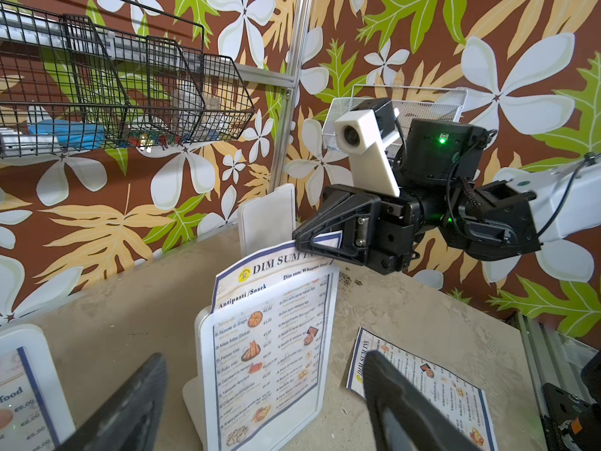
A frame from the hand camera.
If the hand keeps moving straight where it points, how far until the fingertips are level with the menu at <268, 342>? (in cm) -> Approx. 10.8 cm.
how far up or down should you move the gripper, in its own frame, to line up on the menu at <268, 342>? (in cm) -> Down by 12.0 cm.
